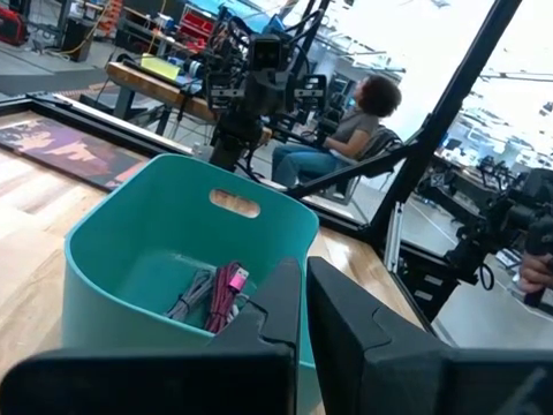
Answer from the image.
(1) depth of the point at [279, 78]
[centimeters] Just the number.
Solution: 56.9
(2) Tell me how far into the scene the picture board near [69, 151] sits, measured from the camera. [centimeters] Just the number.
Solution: 58.2
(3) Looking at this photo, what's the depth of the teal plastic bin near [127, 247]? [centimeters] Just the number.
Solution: 36.3
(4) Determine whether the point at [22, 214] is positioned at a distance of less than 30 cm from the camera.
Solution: nope
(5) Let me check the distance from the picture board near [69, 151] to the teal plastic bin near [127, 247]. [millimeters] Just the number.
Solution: 310
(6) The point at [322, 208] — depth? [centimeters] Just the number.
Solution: 83.0
